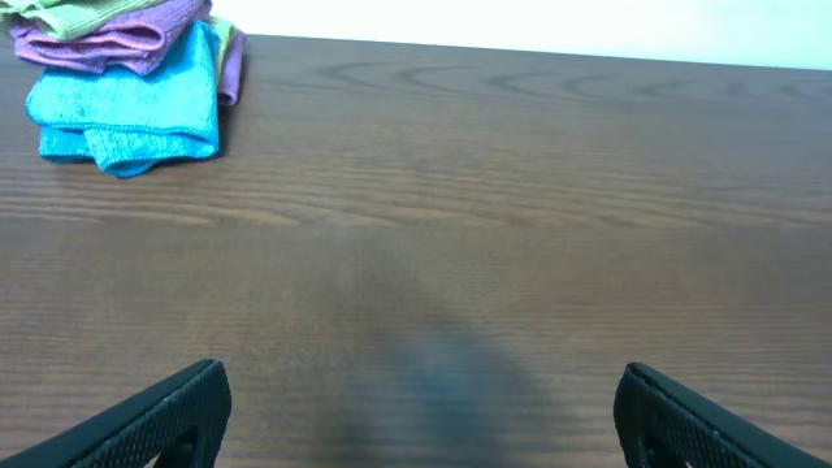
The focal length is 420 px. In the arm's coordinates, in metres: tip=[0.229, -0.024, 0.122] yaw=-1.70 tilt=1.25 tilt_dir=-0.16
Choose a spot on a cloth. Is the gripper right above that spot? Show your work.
Cloth: at (122, 118)
Spot straight below the gripper: below the image
Offset right in the image ≈ -0.219 m
Offset up in the image ≈ 0.246 m
Image right, in the arm's axes = (cos(yaw), sin(yaw)) = (cos(-1.70), sin(-1.70)) = (-0.129, -0.992)
Image up, in the arm's axes = (-sin(yaw), cos(yaw)) = (0.992, -0.129)
Move = offset right · image right + offset up · image up = -0.219 · (-0.129, -0.992) + 0.246 · (0.992, -0.129) = (0.272, 0.186) m
New position = tip + move = (0.229, -0.024) + (0.272, 0.186) = (0.501, 0.162) m
Distance to move = √(0.272² + 0.186²) = 0.330 m
Lined up (within 0.02 m)? 0.330 ≥ 0.02, so no
